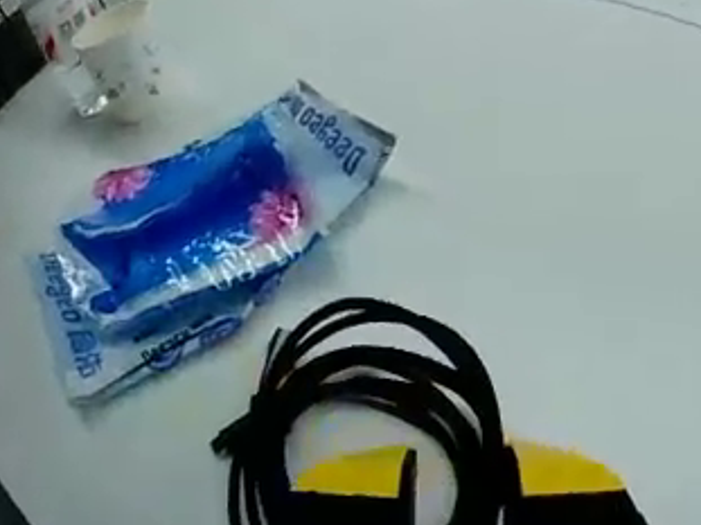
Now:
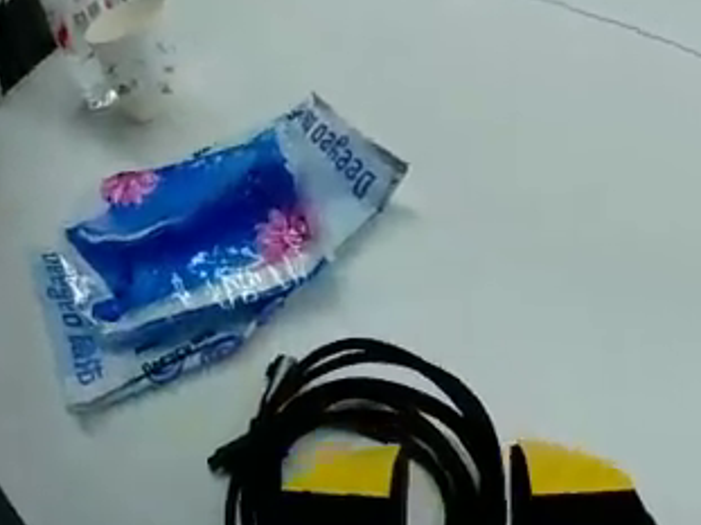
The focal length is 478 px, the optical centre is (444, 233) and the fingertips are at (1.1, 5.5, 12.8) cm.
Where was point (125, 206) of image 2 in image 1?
[118, 202]
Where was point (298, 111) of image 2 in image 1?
[285, 98]
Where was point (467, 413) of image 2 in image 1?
[467, 370]
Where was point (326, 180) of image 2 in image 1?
[315, 159]
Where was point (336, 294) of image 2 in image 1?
[333, 267]
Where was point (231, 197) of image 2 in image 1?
[222, 180]
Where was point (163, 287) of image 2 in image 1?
[158, 274]
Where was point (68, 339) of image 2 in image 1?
[67, 335]
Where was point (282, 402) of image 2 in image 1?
[282, 375]
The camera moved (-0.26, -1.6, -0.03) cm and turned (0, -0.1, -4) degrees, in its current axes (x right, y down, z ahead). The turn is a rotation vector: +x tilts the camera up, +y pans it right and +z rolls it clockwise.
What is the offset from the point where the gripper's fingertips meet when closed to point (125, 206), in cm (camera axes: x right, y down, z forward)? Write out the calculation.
In image 1: (118, 202)
Lens distortion: too large to triangulate
Estimated depth ≈ 22.3 cm
Right of the camera ≈ -17.8 cm
Down from the camera ≈ -1.5 cm
Offset = (right, down, depth) − fingertips = (-17.8, -1.5, 22.3) − (1.1, 5.5, 12.8) = (-18.9, -7.0, 9.5) cm
Is that point where the fingertips would close? no
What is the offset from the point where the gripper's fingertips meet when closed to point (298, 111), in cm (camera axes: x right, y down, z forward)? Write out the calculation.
In image 1: (285, 98)
Lens distortion: too large to triangulate
Estimated depth ≈ 27.7 cm
Right of the camera ≈ -8.9 cm
Down from the camera ≈ -7.5 cm
Offset = (right, down, depth) − fingertips = (-8.9, -7.5, 27.7) − (1.1, 5.5, 12.8) = (-10.0, -13.0, 14.9) cm
Is that point where the fingertips would close? no
